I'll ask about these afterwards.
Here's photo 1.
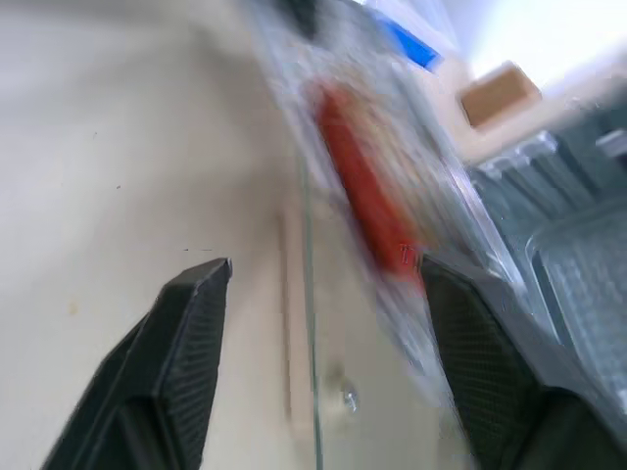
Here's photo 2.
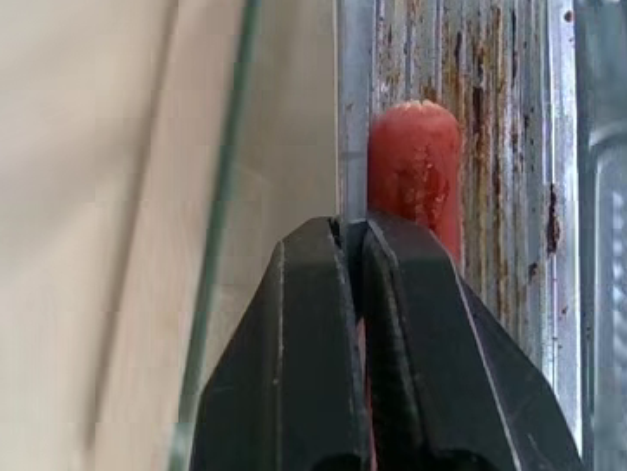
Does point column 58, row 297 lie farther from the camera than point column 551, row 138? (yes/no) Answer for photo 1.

No

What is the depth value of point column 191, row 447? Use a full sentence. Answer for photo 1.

Point column 191, row 447 has a depth from the camera of 6.8 cm.

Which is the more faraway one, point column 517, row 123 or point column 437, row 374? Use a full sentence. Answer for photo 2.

Measured from the camera, the farther of point column 517, row 123 and point column 437, row 374 is point column 517, row 123.

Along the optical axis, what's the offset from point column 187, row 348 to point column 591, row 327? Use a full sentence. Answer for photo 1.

From the camera, point column 591, row 327 is more distant than point column 187, row 348 by 27.8 cm.

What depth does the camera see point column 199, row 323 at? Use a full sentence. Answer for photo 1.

Measured from the camera, point column 199, row 323 is 7.5 cm away.

